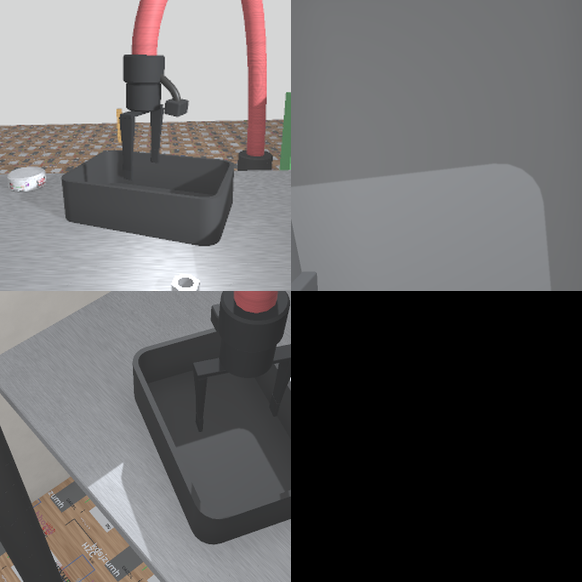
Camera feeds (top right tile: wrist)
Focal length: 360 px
What's the depth to the bin seen at (461, 145)? Round it.

19 cm

Please report the distance between the lens and pixel (341, 55). Round it.

19 cm

What's the length of the vector from pixel (493, 77) to the bin seen at (461, 145)? Round it.

4 cm

If you measured straight from pixel (506, 6) to pixel (341, 55) with a ruler, what would you get? Round it.

9 cm

What's the range from the camera to pixel (506, 6)? Round it.

18 cm

How far is pixel (493, 77) from where the picture was taken? Round it.

18 cm

